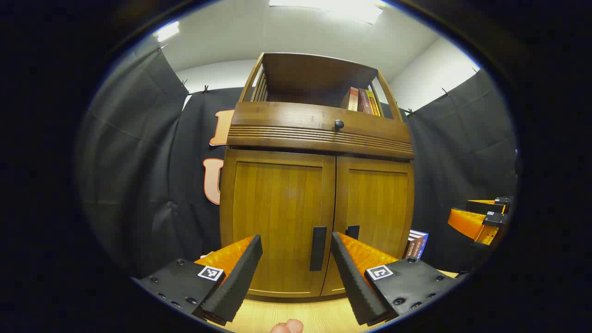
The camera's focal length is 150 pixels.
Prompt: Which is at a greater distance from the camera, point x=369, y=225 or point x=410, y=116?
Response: Point x=410, y=116

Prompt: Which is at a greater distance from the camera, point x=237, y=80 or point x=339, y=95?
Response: Point x=237, y=80

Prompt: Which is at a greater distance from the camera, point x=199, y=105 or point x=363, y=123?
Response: Point x=199, y=105

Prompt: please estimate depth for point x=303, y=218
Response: 13.1 inches

